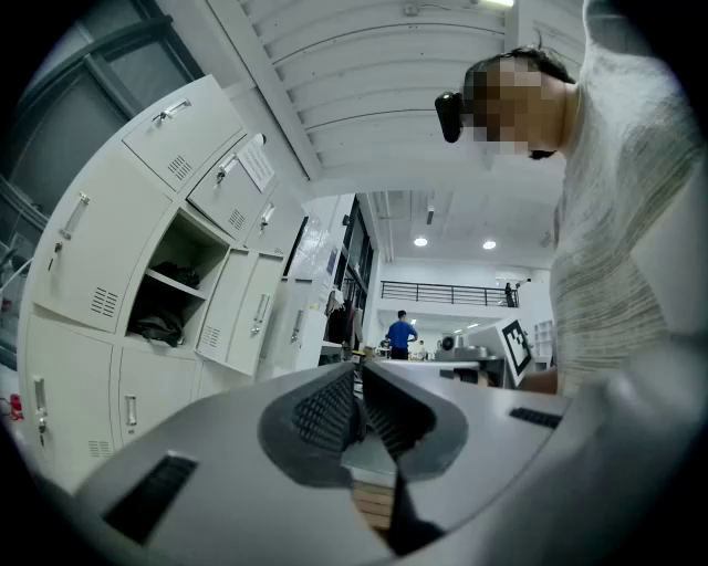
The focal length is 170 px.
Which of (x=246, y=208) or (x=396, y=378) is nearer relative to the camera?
(x=396, y=378)

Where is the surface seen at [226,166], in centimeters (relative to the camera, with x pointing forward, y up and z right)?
(45.1, 42.8, -46.7)

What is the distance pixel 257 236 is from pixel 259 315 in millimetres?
387

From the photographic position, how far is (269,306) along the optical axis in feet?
1.621

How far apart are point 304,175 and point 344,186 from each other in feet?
1.564

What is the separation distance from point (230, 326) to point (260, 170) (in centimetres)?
67.7

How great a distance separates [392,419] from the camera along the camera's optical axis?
75mm

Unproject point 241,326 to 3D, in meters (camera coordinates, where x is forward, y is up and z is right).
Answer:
(0.472, -0.145, -0.359)

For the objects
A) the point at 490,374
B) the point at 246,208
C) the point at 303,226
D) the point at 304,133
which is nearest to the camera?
the point at 490,374

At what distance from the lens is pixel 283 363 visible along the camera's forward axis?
62.3 cm

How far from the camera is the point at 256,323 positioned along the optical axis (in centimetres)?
48.0

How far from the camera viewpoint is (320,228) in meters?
1.256

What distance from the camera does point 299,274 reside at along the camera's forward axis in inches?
40.28

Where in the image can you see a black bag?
[160,323]

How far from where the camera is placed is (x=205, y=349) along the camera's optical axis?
0.431 m

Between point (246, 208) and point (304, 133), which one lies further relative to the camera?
point (304, 133)

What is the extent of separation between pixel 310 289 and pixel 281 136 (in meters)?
1.580

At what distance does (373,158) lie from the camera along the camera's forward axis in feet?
5.085
